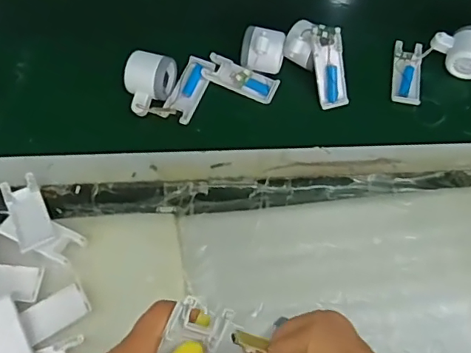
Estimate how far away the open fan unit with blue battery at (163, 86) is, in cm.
68.0
